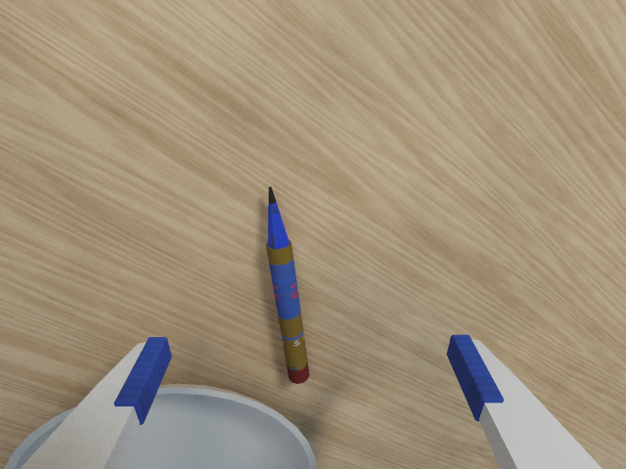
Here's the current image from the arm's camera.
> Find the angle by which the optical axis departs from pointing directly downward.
Approx. 27°.
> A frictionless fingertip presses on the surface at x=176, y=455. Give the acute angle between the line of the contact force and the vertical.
Approx. 0°.
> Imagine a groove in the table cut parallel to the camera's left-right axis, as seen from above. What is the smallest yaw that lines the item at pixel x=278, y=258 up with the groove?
Approx. 84°.
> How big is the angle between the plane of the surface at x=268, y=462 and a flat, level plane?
Approx. 30°.
